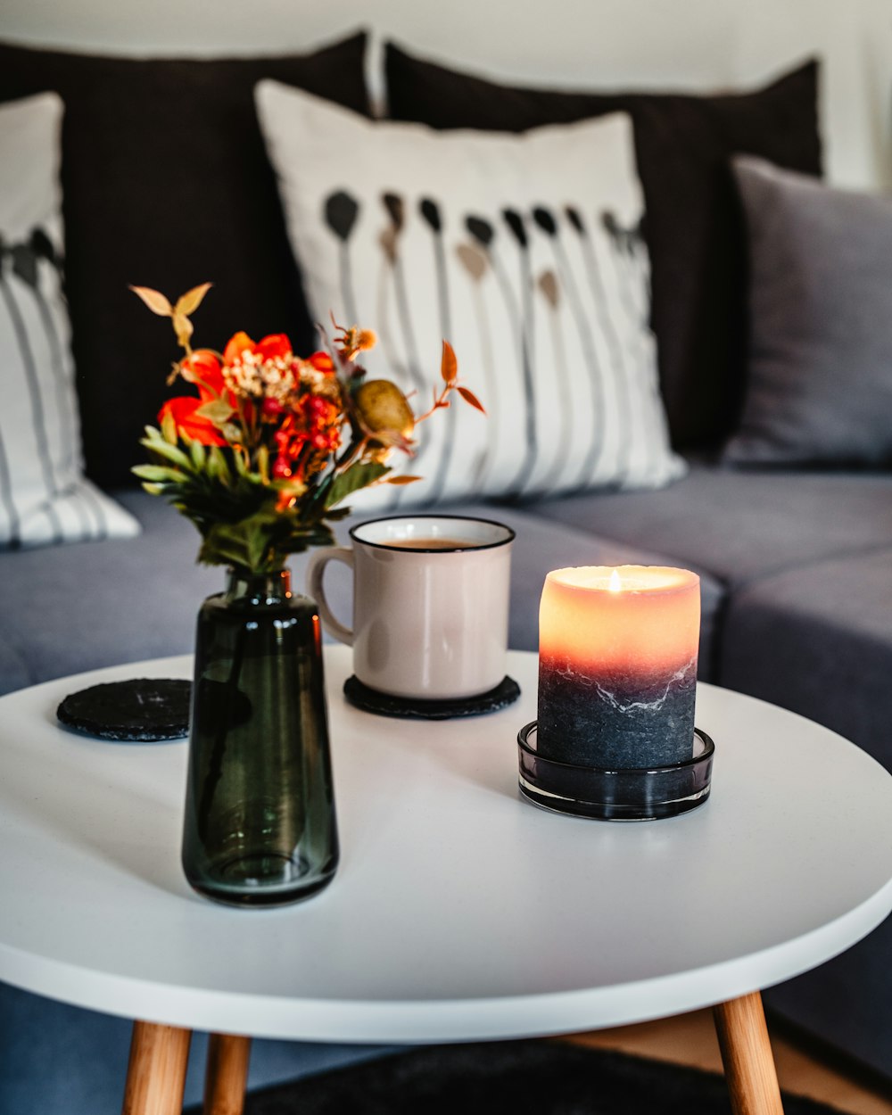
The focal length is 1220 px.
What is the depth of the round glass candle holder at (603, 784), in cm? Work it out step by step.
Edges: (518, 769), (711, 778)
Real size ~ 10.3 cm
Size in the image = sqrt((711 - 518)**2 + (778 - 769)**2) = 193 px
Distance = focal length * real size / size in the image = 1220 * 10.3 / 193 = 65.1 cm
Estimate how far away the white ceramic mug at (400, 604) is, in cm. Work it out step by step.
Edges: (307, 593), (509, 593)
Real size ~ 13.0 cm
Size in the image = 509 - 307 = 202 px
Distance = focal length * real size / size in the image = 1220 * 13.0 / 202 = 78.5 cm
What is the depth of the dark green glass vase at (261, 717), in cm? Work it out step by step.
Edges: (261, 575), (261, 904)
Real size ~ 14.8 cm
Size in the image = 904 - 575 = 329 px
Distance = focal length * real size / size in the image = 1220 * 14.8 / 329 = 54.9 cm
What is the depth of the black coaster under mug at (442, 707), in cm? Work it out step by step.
Edges: (343, 693), (520, 694)
Real size ~ 11.7 cm
Size in the image = sqrt((520 - 343)**2 + (694 - 693)**2) = 177 px
Distance = focal length * real size / size in the image = 1220 * 11.7 / 177 = 80.6 cm
